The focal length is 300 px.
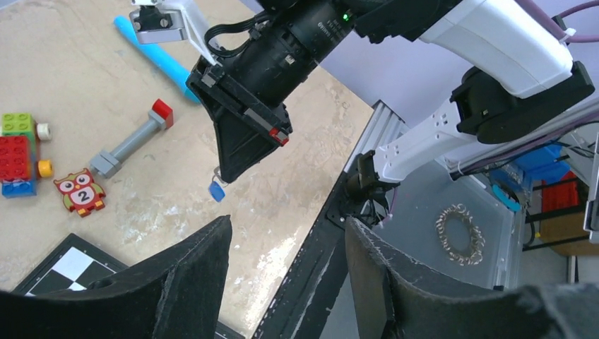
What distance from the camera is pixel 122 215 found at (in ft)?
1.658

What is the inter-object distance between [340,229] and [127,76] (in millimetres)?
537

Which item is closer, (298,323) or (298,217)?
(298,323)

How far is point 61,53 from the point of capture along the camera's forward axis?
55.7cm

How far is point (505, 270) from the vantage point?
2.718 feet

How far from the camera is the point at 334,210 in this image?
0.675 meters

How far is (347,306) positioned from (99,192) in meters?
0.489

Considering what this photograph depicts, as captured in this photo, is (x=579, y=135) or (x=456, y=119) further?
(x=579, y=135)

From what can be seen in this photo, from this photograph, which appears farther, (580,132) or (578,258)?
(578,258)

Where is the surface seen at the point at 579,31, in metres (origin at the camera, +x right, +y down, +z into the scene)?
(0.490, -0.250, 0.535)

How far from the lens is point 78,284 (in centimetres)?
43.3

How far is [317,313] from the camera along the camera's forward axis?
0.575 m

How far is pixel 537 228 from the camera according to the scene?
6.990 ft

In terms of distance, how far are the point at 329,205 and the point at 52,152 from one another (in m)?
0.515

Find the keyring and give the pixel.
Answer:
(217, 191)

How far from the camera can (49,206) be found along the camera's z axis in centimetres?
46.8

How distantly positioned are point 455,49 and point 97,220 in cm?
55.4

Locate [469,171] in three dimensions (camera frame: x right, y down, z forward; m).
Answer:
(0.467, -0.001, 0.854)
